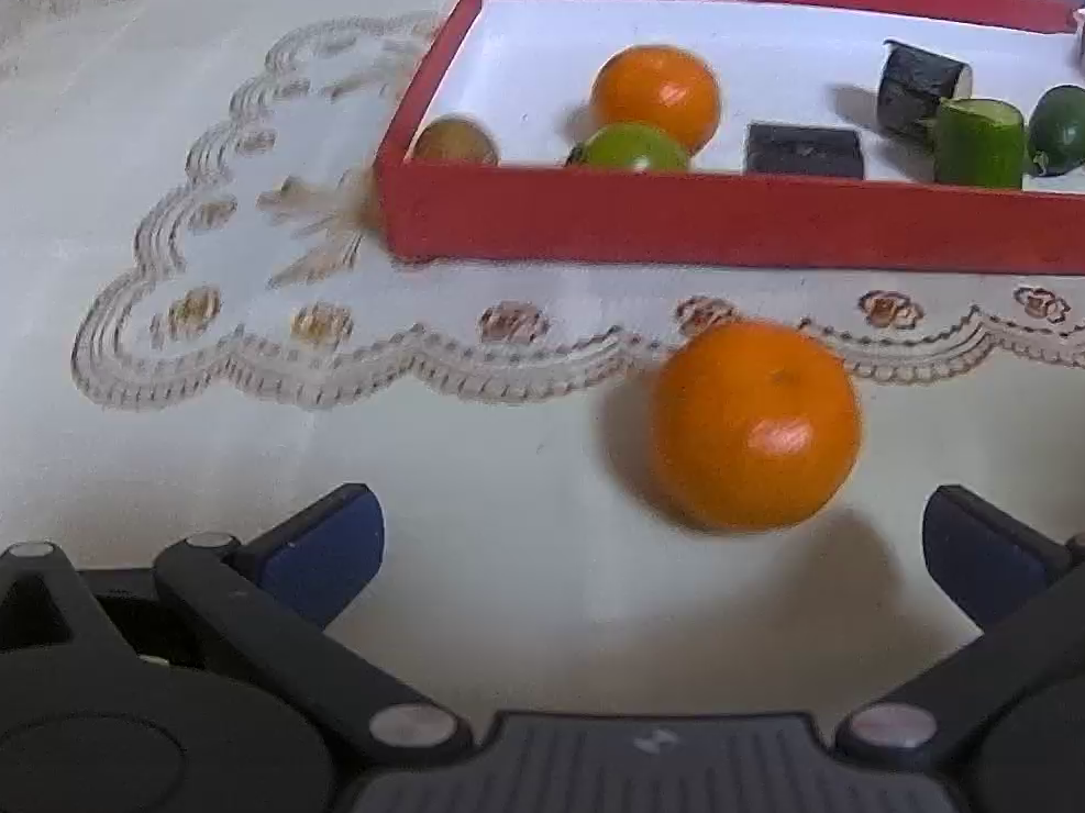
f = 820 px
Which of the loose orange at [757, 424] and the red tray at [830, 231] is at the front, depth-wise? Out of the loose orange at [757, 424] and the red tray at [830, 231], closest to the camera is the loose orange.
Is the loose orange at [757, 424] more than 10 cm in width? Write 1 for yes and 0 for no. 0
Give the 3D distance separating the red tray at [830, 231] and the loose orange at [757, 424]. Taking depth into account, the red tray at [830, 231] and the loose orange at [757, 424] are 3.6 in apart.
